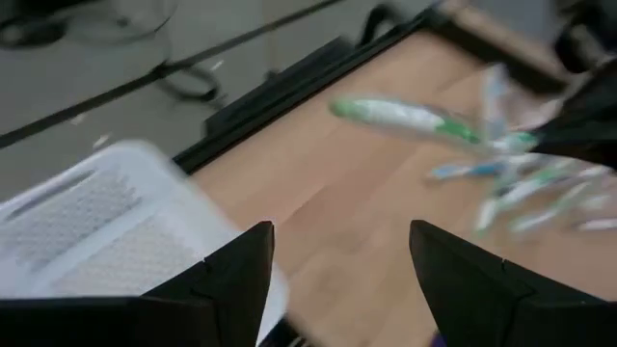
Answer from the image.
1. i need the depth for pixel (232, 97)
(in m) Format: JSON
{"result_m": 1.591}
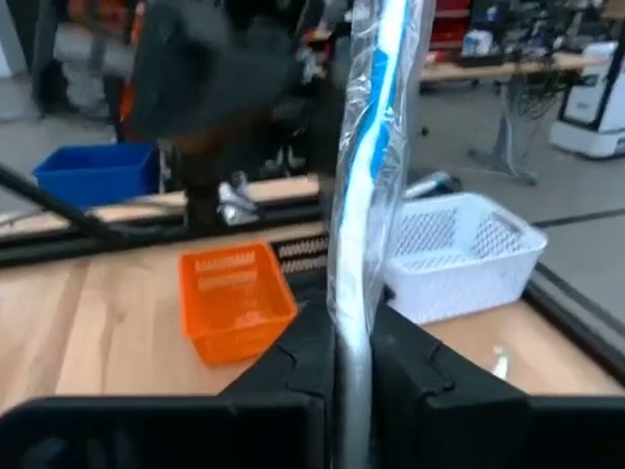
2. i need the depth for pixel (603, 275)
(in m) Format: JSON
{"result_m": 1.998}
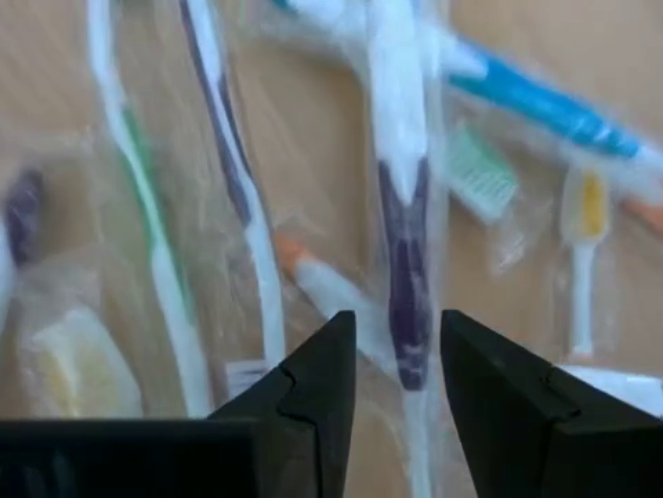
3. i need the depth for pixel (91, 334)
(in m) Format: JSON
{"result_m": 0.121}
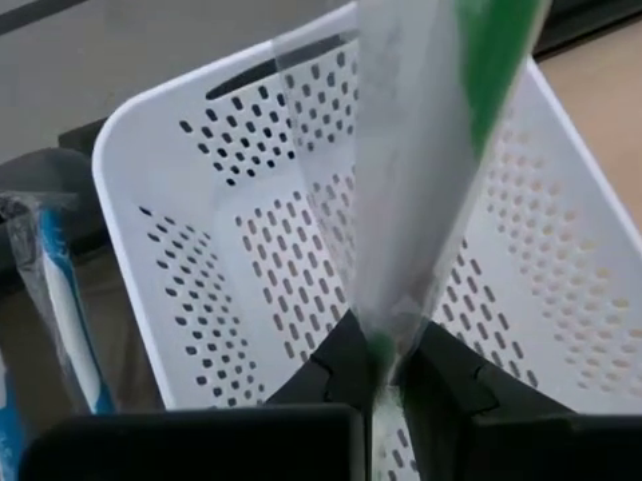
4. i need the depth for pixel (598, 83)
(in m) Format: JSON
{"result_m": 0.222}
